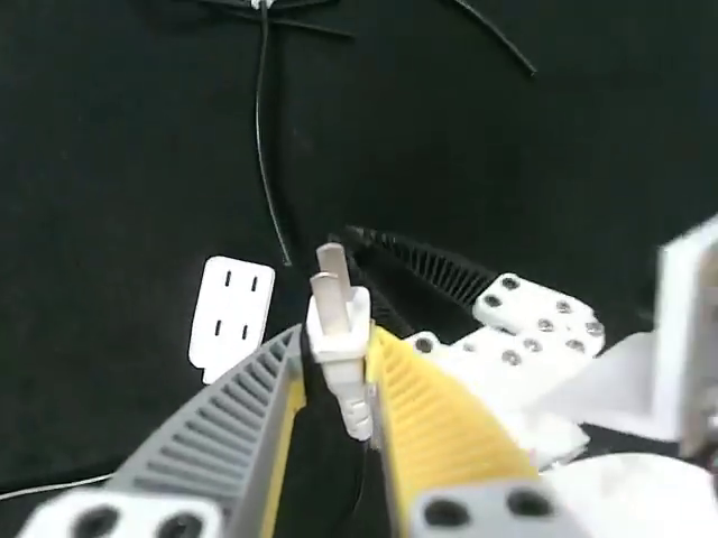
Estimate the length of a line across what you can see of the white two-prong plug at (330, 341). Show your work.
Real span ≈ 1.4 cm
Opposite edges: (310, 341), (368, 341)
Span in pixels = 368 - 310 = 58 px
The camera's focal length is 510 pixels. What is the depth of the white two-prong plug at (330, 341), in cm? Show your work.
Distance = focal length · real span / span in pixels = 510 · 1.4 / 58 = 12.3 cm
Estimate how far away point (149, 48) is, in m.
0.25
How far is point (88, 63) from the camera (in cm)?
23.8
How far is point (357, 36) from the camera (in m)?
0.28
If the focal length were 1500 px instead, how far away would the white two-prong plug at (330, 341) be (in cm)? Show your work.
Distance = focal length · real span / span in pixels = 1500 · 1.4 / 58 = 36.2 cm
